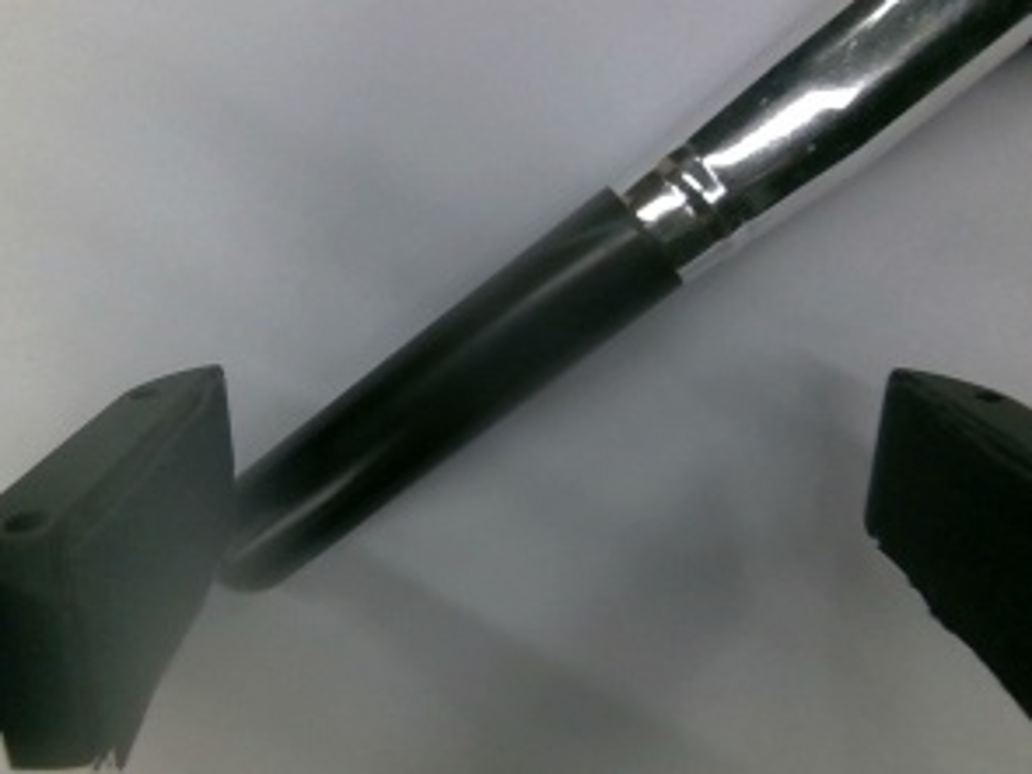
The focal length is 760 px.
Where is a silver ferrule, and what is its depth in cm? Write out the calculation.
Location: (942, 15)
Edge pixels: (801, 47), (878, 151)
Size in pixels = √((878 - 801)² + (151 - 47)²) = 129 px
Actual size ≈ 1.6 cm
Depth = focal length · actual size / size in pixels = 760 · 1.6 / 129 = 9.4 cm
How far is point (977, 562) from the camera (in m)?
0.07
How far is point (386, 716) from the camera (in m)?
0.13
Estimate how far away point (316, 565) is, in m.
0.12
